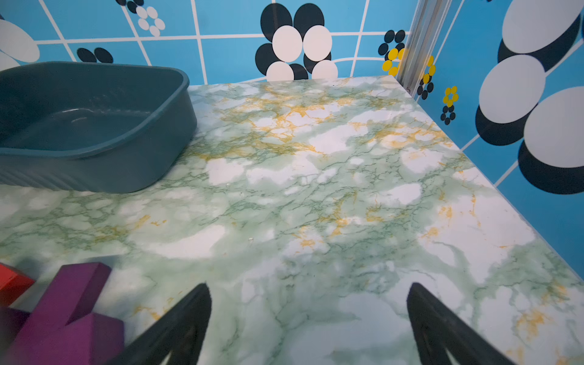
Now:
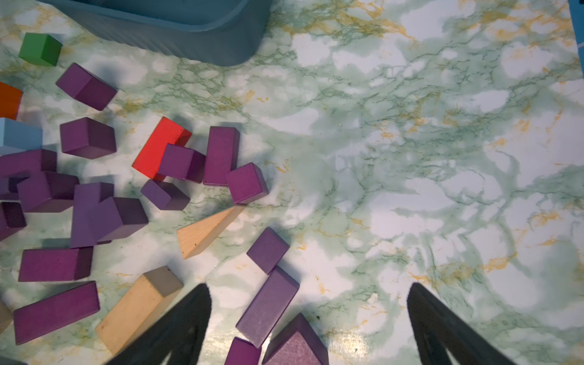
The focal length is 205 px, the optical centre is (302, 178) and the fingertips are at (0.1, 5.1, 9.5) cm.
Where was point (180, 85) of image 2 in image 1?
[53, 220]
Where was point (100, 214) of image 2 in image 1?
out of view
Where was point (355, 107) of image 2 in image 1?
[269, 217]
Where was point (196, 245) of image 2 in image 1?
out of view
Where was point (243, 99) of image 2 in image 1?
[133, 225]
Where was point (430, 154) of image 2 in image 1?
[362, 258]
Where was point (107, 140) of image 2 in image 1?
out of view
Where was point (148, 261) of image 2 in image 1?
out of view
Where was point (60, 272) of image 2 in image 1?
out of view
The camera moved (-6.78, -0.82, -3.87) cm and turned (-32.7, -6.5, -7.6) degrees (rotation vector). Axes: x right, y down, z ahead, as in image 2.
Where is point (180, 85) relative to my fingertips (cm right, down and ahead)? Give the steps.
Same point in image 1: (53, 220)
Lens distortion: small
Corrected for the turn = (53, 220) rotated by (32.7, 6.5, 7.6) degrees = (89, 69)
Parallax in x = 89 - 180 = -91 px
Pixels from centre = 89 - 302 = -213 px
Depth = (focal length · move right - pixels from centre · move ahead) / parallax = (205 · (-6.78) - (-213) · (-3.87)) / (-91) = (-1389.9 - 824.31) / (-91) = -2214.21 / (-91) = 24.3 cm
Right of the camera ≈ -14.7 cm
Down from the camera ≈ -10.3 cm
Offset = (right, down, depth) - fingertips = (-14.7, -10.3, 24.3) - (0.1, 5.1, 9.5) = (-14.8, -15.4, 14.8) cm
Would the fingertips close on that exact spot? no
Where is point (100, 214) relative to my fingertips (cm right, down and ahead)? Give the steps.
Same point in image 1: out of view, so can't triangulate
Estimated depth ≈ 19.0 cm
Right of the camera ≈ -18.9 cm
Down from the camera ≈ 3.1 cm
Offset = (right, down, depth) - fingertips = (-18.9, 3.1, 19.0) - (0.1, 5.1, 9.5) = (-19.0, -2.0, 9.5) cm
Would the fingertips close on that exact spot? no
